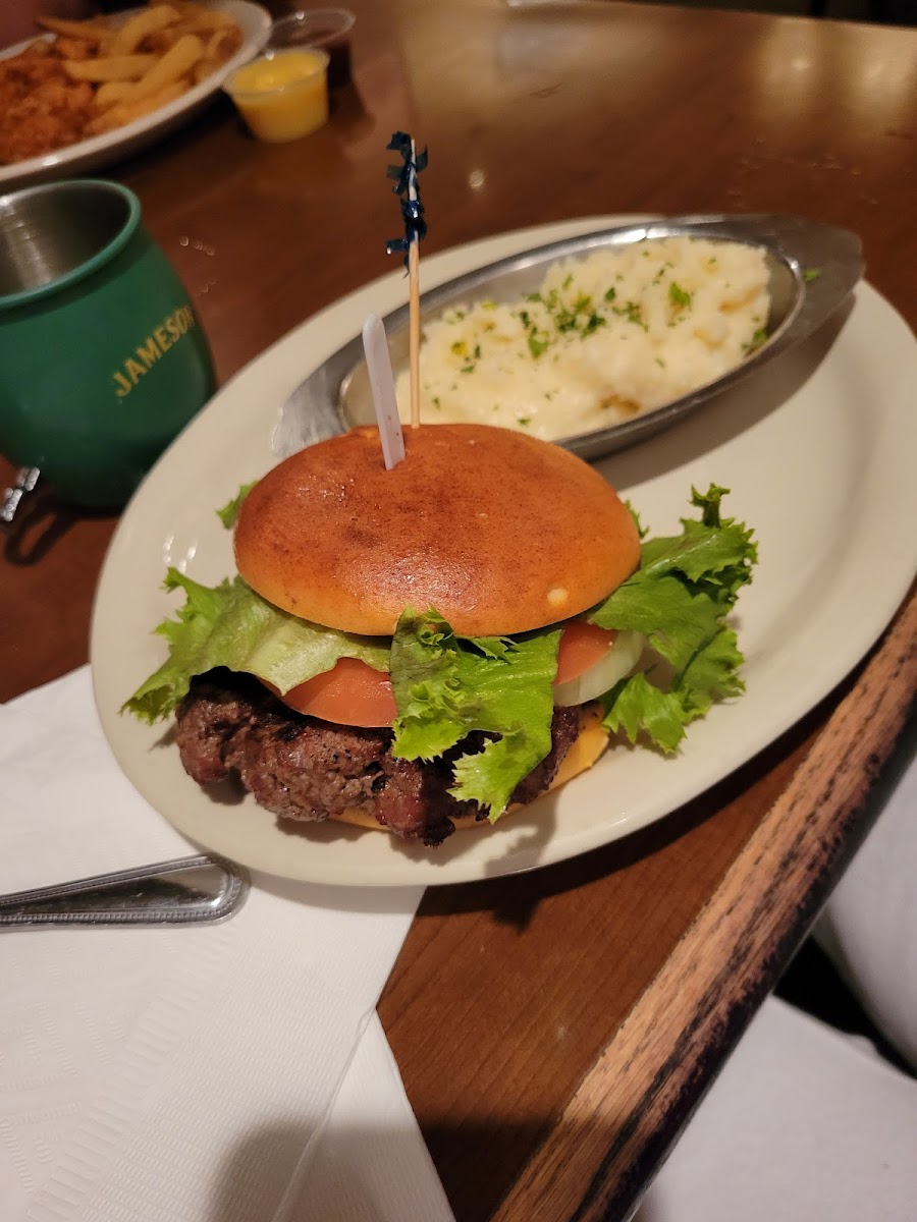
What's the depth of the silver oval serving dish in this frame in mm? Roughly is fine. Just the number. 328
I'd like to know the distance between the bottom bun at <567, 771> and the mashed potato at <595, 340>. I need it in mm. Roughly is fine. Just the number. 174
What's the span of the mashed potato along its longest direction in mm? Roughly is fine. Just the number. 139
Which one is closer up, the mashed potato or the beef patty at <331, 760>? beef patty
